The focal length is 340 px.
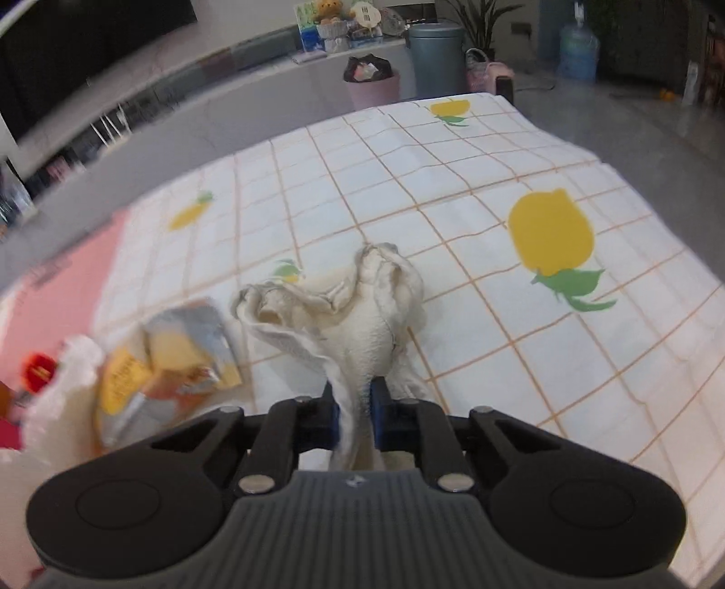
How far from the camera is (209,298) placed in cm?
23.0

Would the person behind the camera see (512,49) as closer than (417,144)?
No

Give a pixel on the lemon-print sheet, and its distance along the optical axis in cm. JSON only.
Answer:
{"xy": [476, 181], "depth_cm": 25.4}

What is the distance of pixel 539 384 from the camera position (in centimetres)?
15.0

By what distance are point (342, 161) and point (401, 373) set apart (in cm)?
23.0

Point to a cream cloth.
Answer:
(362, 313)

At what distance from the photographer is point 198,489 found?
0.169 ft

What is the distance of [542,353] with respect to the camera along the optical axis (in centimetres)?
16.0

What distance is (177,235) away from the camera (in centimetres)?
29.5

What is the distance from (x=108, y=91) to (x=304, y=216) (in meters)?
1.748

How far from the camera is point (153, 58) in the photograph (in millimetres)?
1066

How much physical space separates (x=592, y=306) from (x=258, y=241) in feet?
0.794

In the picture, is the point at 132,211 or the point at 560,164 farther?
the point at 132,211

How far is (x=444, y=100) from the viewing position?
36.7cm

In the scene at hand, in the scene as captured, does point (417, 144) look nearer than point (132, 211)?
Yes

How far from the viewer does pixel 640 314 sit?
0.156 metres

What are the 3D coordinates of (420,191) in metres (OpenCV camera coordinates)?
(0.049, -0.090, 0.256)

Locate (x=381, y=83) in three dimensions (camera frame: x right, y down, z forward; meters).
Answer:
(0.080, -0.773, 1.005)

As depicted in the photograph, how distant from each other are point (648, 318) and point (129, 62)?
1932 millimetres
